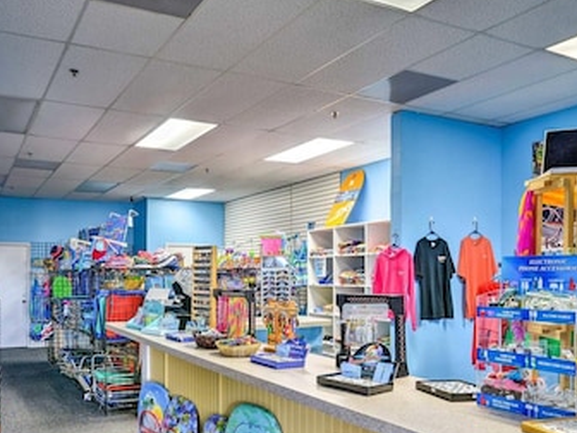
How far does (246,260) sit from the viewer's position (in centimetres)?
423

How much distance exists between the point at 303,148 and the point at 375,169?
135 cm

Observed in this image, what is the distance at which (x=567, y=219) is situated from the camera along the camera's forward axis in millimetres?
2401

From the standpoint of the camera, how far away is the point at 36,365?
7.40m

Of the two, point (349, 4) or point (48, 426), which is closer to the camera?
point (349, 4)

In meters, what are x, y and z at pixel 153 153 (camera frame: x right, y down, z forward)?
(-1.86, -0.85, 6.45)

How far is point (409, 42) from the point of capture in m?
3.87

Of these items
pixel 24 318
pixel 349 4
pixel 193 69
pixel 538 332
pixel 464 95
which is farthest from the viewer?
pixel 24 318

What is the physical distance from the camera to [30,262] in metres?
9.69

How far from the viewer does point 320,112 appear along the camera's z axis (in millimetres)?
5269

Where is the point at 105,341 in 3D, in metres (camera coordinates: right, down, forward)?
(-2.21, 1.51, 5.37)

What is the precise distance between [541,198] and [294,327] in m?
1.29

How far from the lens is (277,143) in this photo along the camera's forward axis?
6.30m

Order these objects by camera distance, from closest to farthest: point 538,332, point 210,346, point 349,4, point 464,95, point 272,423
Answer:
point 538,332 < point 272,423 < point 210,346 < point 349,4 < point 464,95

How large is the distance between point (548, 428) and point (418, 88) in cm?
391

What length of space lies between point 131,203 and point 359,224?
583 cm

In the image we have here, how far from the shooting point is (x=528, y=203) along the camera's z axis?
114 inches

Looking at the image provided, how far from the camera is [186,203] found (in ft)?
34.1

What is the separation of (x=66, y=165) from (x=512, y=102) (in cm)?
565

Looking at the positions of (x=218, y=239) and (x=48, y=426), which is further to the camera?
(x=218, y=239)

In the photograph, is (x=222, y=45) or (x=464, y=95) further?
(x=464, y=95)

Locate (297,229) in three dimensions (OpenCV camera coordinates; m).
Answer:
(0.09, 0.26, 8.75)

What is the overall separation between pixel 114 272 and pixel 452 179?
13.3ft
